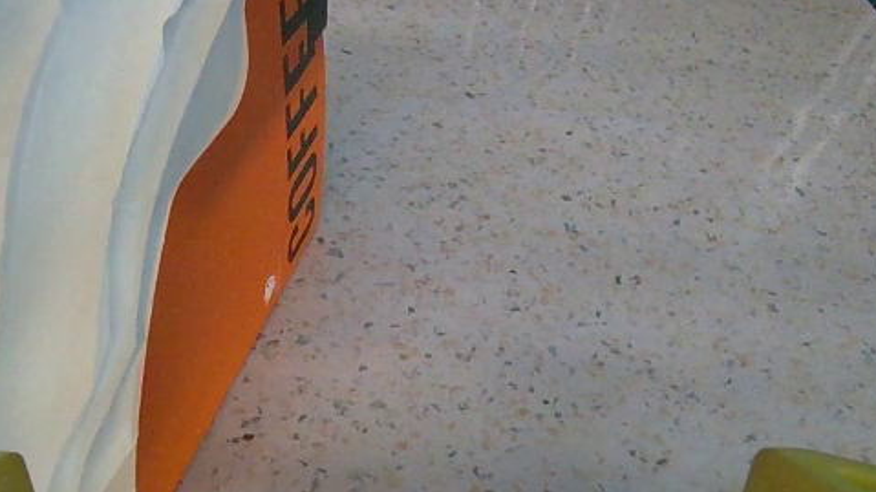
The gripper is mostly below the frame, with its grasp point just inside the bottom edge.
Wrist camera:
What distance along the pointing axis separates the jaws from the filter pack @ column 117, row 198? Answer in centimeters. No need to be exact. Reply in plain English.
Something like 5 cm.

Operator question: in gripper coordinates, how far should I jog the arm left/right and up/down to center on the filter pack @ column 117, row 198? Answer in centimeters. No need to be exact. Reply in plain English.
It's 5 cm to the left and 2 cm up in the gripper's frame.

